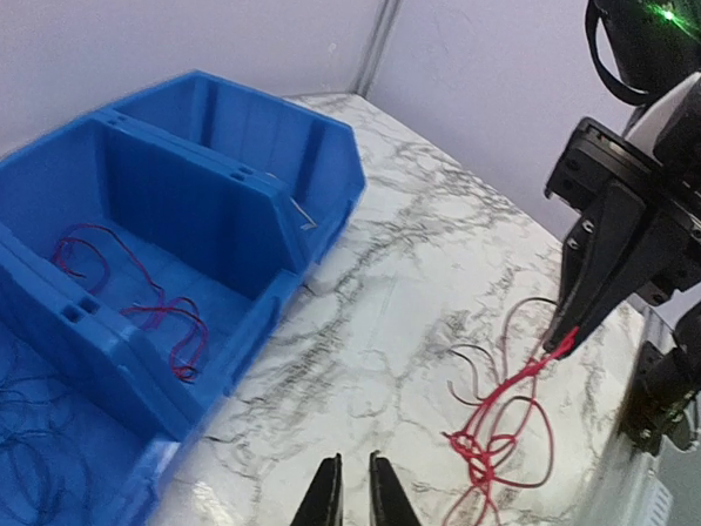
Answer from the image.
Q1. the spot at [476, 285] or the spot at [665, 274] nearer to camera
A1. spot at [665, 274]

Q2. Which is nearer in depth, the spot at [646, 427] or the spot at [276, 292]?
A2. spot at [276, 292]

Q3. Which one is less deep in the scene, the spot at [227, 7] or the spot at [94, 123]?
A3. spot at [94, 123]

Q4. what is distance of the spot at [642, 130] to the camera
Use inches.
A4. 6

